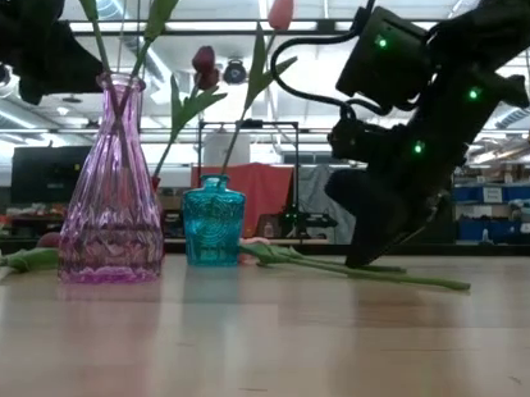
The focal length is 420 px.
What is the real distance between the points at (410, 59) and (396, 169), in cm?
9.2
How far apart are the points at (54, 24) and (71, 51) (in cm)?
3.3
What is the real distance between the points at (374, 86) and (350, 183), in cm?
9.1
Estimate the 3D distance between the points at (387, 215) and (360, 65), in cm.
12.7
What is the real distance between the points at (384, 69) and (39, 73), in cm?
42.2
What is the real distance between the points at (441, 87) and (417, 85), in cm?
1.9
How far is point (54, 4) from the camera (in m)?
0.424
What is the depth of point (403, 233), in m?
0.359
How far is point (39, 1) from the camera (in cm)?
41.6
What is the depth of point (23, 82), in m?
0.529
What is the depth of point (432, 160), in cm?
35.1
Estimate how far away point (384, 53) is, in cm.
33.7
